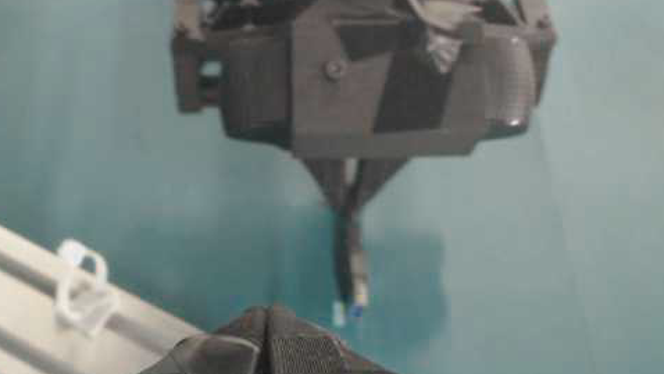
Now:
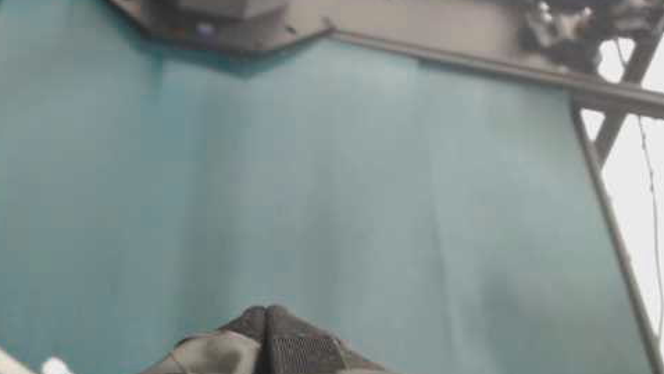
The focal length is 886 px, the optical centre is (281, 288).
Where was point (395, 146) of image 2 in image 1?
out of view
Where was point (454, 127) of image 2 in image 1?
out of view
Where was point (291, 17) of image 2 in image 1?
out of view
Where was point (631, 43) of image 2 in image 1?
out of view
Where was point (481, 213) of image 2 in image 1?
out of view
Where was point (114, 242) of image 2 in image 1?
[130, 92]
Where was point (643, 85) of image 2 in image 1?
out of view
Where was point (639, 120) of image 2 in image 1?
out of view
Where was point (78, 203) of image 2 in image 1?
[83, 55]
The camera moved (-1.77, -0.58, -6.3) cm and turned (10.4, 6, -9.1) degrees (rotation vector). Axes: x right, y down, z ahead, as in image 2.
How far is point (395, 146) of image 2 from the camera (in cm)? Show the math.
In image 1: out of view, so can't triangulate
Depth ≈ 65.8 cm
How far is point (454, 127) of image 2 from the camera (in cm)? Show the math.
In image 1: out of view, so can't triangulate
Depth ≈ 69.2 cm
